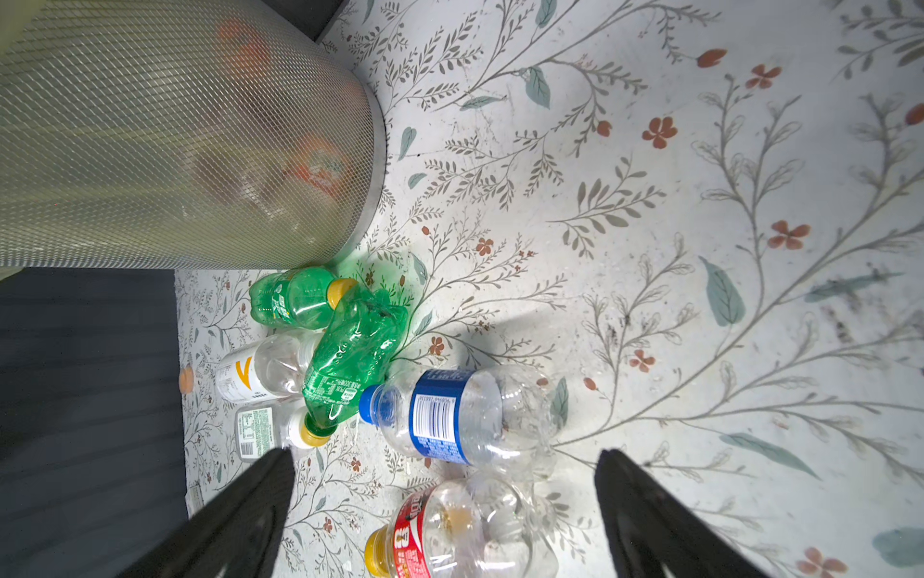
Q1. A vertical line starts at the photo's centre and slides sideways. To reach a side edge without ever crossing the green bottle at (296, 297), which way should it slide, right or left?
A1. right

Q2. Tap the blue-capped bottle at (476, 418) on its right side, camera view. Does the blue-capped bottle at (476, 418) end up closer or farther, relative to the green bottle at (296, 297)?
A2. closer

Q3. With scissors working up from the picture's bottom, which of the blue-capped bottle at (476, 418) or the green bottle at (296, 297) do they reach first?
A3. the blue-capped bottle

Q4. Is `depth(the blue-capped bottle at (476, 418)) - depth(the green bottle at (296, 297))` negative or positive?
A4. negative

